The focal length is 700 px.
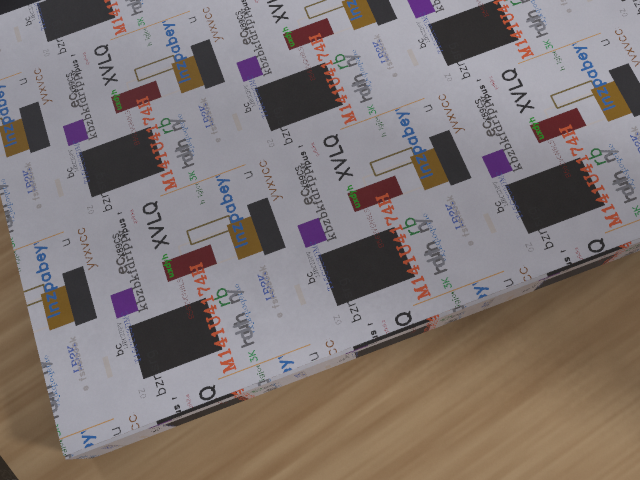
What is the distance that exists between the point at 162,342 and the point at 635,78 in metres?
0.167

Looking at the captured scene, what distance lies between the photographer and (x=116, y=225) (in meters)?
0.220

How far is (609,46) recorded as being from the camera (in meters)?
0.224

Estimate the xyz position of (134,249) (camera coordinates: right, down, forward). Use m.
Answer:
(-0.057, 0.003, 0.218)

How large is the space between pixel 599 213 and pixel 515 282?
0.109ft

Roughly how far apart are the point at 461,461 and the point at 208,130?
0.130 meters

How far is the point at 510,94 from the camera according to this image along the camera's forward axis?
0.222 meters

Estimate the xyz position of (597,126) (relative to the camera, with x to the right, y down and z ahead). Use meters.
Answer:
(0.086, -0.035, 0.217)

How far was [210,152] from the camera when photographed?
0.225 metres

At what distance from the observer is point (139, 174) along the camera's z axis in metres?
0.225

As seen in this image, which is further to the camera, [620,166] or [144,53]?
[144,53]

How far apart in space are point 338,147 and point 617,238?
3.46 inches

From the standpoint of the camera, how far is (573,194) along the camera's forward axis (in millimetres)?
212

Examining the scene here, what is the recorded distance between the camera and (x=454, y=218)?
0.213m

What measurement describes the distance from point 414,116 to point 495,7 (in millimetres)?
47

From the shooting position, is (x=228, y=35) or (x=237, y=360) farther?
(x=228, y=35)

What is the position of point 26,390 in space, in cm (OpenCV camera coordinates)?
(-9.6, 4.9, 22.9)

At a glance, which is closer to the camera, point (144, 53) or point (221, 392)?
point (221, 392)

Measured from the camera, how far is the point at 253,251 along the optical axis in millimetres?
215

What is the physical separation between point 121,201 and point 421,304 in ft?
0.325

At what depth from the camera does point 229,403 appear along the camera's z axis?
0.709 ft
